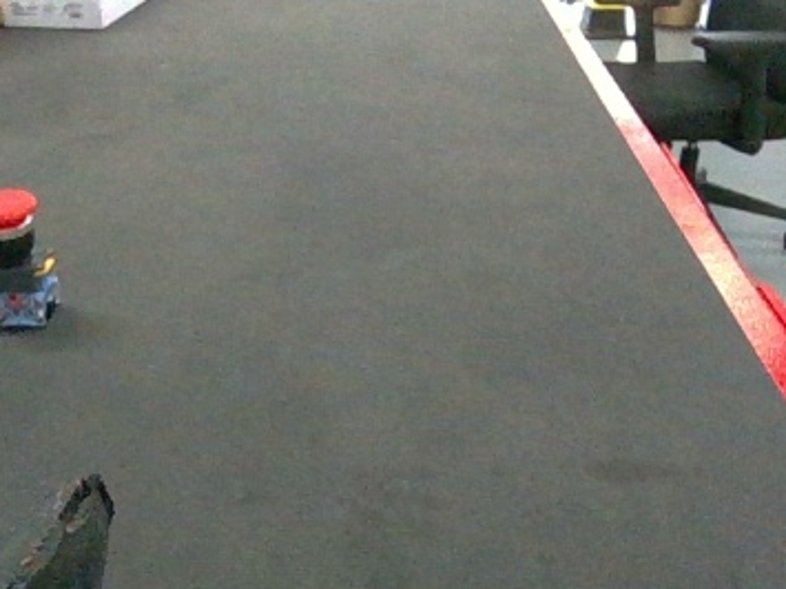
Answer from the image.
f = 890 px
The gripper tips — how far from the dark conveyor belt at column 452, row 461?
About 34.4 centimetres.

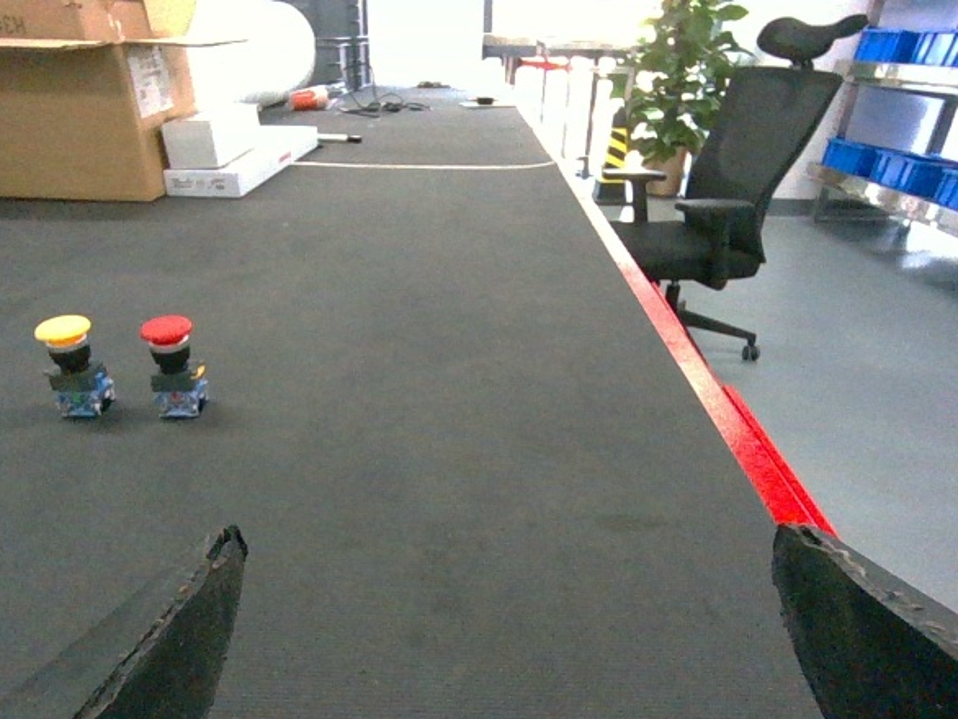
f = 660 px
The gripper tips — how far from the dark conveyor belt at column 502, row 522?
About 33.9 centimetres.

